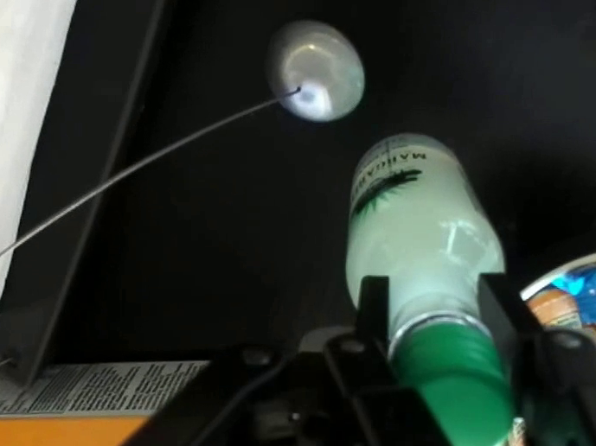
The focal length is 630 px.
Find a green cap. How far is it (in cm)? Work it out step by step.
Position in the image: (444, 359)
Edge pixels: (419, 328), (507, 436)
Apparent span = sqrt((507 - 419)^2 + (436 - 328)^2) = 139 px
True span: about 2.9 cm
Depth = focal length * true span / apparent span = 630 * 2.9 / 139 = 13.1 cm
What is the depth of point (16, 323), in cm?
27.3
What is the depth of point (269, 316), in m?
0.31
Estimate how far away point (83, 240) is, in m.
0.26
